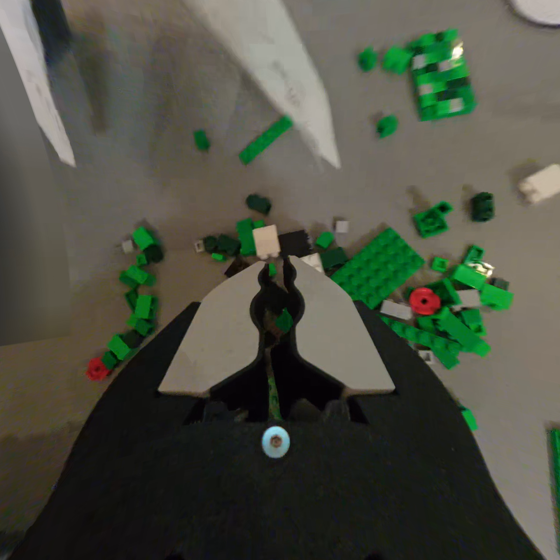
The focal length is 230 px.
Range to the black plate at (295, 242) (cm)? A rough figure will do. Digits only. 16
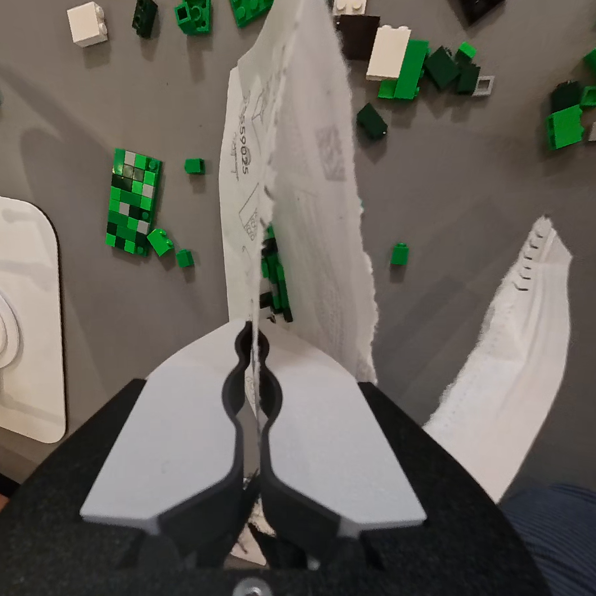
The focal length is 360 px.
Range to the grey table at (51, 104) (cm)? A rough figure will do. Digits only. 25
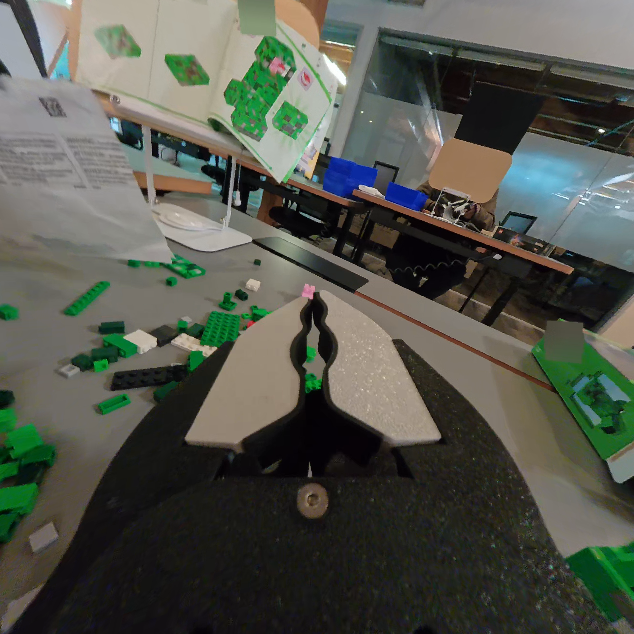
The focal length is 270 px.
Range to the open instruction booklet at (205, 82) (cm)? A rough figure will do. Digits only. 41
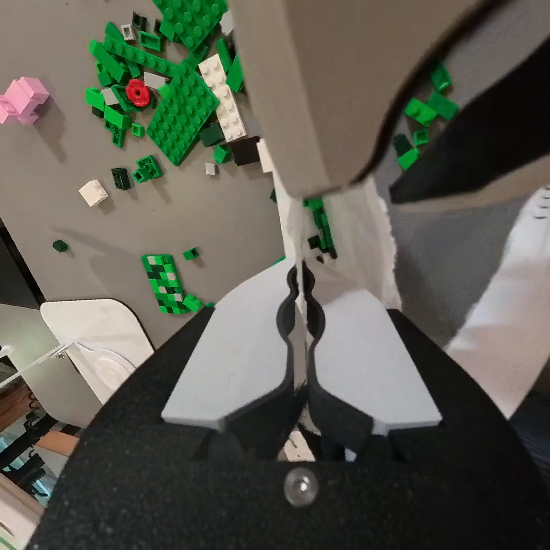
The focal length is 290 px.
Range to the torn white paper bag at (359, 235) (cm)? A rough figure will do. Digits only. 11
